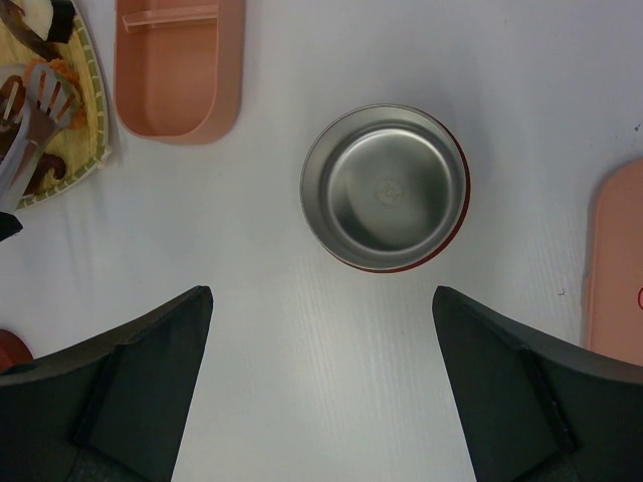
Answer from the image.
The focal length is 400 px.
Q1. In this picture, the metal bowl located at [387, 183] is left of the gripper or right?
1. right 2. left
A1. 1.

Q2. How far does the hand have to reach forward to get level with the metal bowl?
1. 15.1 centimetres 2. 5.0 centimetres 3. 10.4 centimetres 4. 7.2 centimetres
A2. 1.

